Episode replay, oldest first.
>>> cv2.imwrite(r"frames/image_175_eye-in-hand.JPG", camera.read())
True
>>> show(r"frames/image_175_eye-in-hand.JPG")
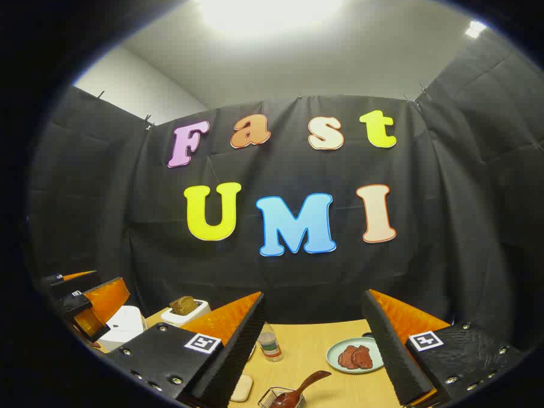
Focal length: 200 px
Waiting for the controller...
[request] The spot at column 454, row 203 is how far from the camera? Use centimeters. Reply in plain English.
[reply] Around 57.2cm.
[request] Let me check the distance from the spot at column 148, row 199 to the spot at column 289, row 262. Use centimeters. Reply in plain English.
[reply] I'd say 85.3cm.
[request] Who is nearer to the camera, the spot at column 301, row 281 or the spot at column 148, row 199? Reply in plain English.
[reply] Going with the spot at column 301, row 281.
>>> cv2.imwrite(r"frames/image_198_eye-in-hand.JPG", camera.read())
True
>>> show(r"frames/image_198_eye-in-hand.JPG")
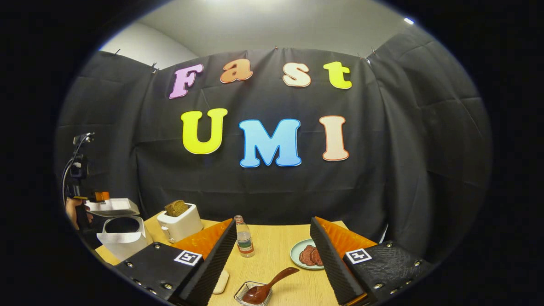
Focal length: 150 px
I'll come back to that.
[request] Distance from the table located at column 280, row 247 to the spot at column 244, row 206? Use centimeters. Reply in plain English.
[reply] Estimated: 38.1cm.
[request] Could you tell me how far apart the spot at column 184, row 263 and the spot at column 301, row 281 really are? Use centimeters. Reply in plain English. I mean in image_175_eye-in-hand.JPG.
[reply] It comes to 61.4cm.
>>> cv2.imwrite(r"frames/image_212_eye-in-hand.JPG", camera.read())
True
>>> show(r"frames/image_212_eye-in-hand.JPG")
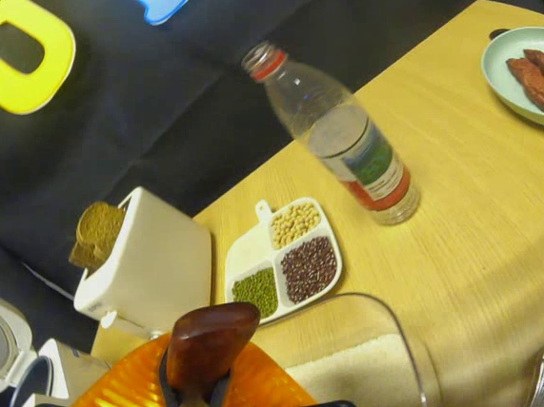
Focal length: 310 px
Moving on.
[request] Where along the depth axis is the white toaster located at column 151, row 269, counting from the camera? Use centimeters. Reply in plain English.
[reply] Estimated at 35.5cm.
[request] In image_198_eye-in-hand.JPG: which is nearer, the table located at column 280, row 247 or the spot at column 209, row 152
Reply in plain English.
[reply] the table located at column 280, row 247
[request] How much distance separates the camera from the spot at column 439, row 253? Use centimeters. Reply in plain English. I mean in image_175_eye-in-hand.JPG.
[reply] Its depth is about 60.8cm.
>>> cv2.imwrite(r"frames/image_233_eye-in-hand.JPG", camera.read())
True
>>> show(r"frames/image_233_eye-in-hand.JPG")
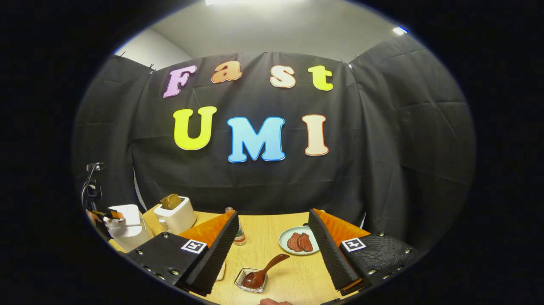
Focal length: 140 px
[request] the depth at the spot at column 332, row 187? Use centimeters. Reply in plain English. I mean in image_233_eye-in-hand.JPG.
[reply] Roughly 81.7cm from the viewpoint.
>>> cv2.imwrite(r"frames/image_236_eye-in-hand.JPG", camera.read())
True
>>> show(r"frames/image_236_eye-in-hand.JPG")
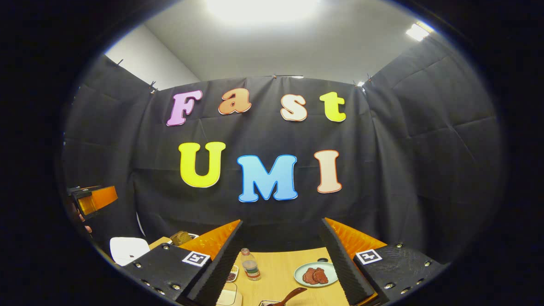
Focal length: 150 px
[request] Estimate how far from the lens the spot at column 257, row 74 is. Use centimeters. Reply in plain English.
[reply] Approximately 232.7cm.
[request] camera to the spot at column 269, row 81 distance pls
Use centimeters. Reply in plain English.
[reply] 101.2cm, roughly.
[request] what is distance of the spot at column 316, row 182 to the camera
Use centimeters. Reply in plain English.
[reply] It's about 81.8cm away.
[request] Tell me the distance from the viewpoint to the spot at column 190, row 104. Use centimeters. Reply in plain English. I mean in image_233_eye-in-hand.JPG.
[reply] I'd say 75.2cm.
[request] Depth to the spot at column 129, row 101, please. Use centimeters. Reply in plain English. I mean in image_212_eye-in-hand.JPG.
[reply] Roughly 54.7cm.
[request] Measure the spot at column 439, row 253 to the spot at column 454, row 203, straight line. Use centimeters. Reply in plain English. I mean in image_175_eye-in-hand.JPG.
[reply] ~27.3cm
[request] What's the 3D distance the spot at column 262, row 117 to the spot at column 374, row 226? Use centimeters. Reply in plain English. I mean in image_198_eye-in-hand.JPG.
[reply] I get 105.4cm.
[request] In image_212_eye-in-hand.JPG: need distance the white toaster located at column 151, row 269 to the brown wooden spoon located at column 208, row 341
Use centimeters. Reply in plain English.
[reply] About 30.6cm, straight-line.
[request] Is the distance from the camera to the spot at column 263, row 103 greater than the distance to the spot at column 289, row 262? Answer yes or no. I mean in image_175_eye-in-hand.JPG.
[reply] Yes
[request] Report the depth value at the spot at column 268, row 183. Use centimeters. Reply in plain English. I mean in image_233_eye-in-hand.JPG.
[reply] Depth: 80.3cm.
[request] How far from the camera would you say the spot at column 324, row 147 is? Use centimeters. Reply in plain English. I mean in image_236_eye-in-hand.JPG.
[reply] Maybe 86.9cm.
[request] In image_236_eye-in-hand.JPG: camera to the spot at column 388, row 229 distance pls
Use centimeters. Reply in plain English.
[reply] Roughly 55.9cm from the viewpoint.
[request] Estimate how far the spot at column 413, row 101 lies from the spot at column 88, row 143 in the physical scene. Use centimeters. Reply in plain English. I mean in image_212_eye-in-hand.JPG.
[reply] My estimate is 64.3cm.
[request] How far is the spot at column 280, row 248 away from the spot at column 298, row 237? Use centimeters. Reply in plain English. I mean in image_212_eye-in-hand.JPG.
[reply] Roughly 2.9cm in a straight line.
